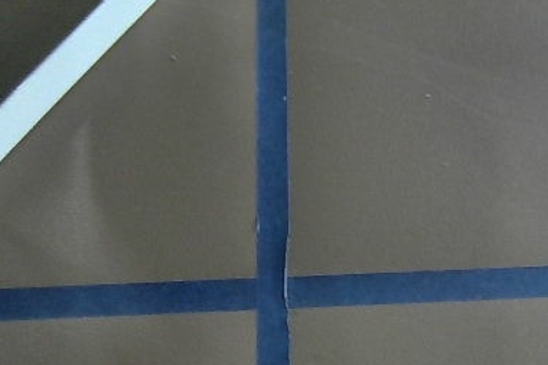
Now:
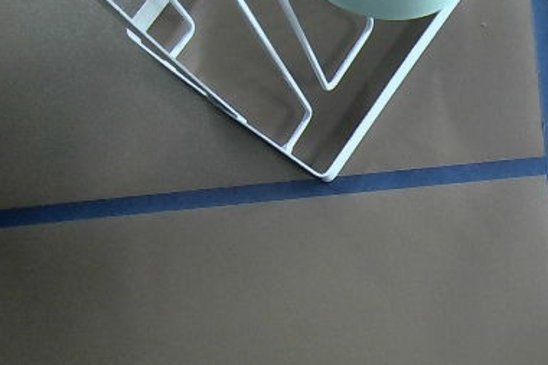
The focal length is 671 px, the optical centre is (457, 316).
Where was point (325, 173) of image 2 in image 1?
out of view
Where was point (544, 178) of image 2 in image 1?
[251, 316]
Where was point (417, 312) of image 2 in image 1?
out of view
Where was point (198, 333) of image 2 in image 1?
out of view
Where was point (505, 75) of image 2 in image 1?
[200, 140]
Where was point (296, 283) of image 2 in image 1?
out of view
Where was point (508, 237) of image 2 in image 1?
out of view
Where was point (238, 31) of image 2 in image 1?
out of view
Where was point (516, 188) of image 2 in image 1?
[198, 332]
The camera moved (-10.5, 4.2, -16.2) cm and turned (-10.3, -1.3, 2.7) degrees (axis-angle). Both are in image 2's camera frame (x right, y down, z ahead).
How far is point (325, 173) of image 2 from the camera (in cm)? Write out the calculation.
Same point in image 1: out of view, so can't triangulate
Depth ≈ 35.7 cm
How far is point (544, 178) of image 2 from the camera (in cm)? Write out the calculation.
Same point in image 1: (251, 316)
Lens distortion: small
Corrected for the turn = (251, 316) rotated by (10.3, 1.3, -2.7) degrees = (262, 204)
Shift in x = 262 − 544 = -282 px
Pixels from centre = 262 − 457 = -195 px
Depth = (focal length × move right − pixels from centre × move ahead) ÷ shift = (671 × (-10.5) − (-195) × (-16.2)) ÷ (-282) = (-7045.5 − 3159) ÷ (-282) = -10204.5 ÷ (-282) = 36.2 cm
